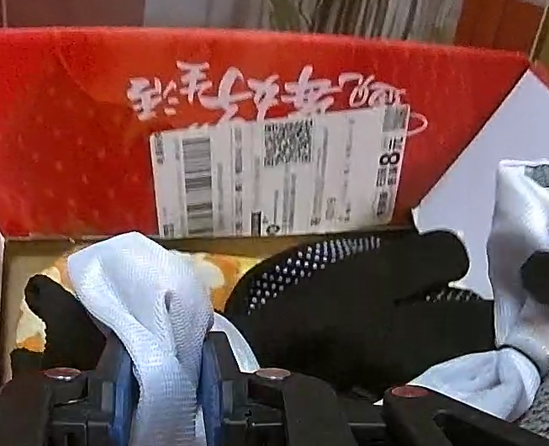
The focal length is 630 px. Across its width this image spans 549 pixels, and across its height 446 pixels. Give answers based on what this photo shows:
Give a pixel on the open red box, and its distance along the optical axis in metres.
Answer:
(261,118), 0.286 metres

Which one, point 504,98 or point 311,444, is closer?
point 311,444

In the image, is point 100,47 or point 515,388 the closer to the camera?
point 515,388

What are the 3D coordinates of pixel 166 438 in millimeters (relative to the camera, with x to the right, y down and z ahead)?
(-22, 46, 127)

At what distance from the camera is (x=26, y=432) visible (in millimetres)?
76

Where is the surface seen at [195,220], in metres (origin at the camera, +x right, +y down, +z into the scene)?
(-0.039, -0.001, 0.313)

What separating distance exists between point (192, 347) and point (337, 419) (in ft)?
0.169

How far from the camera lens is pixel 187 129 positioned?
0.280m

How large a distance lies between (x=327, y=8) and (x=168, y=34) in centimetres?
28.3

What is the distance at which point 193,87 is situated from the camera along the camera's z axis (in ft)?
0.879

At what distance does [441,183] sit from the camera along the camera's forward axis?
13.47 inches

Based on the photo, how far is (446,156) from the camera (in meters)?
0.334

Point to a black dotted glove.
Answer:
(345, 286)

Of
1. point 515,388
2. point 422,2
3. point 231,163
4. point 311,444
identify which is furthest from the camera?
point 422,2

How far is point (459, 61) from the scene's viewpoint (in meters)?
0.298

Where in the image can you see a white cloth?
[168, 303]

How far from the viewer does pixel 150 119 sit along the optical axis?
0.891 feet

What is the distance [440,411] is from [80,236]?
24.3 cm

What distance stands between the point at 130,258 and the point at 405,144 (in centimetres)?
21.5

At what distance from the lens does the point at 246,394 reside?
10.5 centimetres
